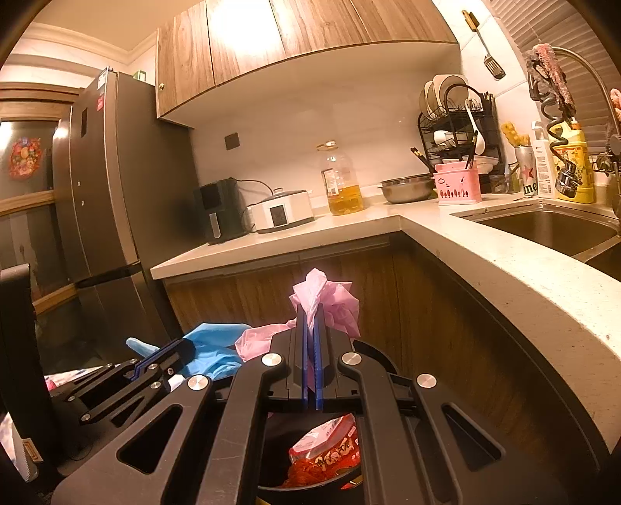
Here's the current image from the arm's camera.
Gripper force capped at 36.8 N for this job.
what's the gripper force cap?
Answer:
36.8 N
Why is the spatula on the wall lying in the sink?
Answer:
It isn't in the sink, it's hanging on the wall above the dish rack.
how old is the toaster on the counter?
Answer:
can't tell from a photo
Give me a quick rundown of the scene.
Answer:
It's a kitchen with a curved light countertop, wood-look cabinets and a sink on the right. Small appliances, a glass bottle and a dish rack sit on the counter, with a dark fridge on the left. The black gripper in front is holding something pink and crumpled over an open bin.
Would you say pixel (139, 147) sits under 500 millimetres away from the camera?
Answer:
no
Has the crumpled pink plastic bag seen at (330, 299) got more than 87 millimetres of space between it and the camera?
Answer:
yes
